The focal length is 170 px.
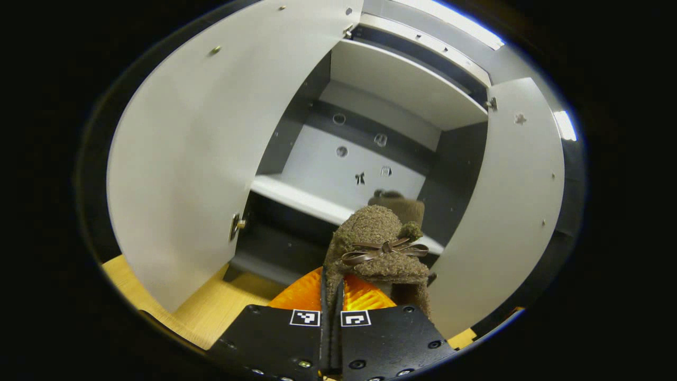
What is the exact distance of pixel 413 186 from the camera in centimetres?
59.0

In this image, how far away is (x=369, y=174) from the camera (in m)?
0.58
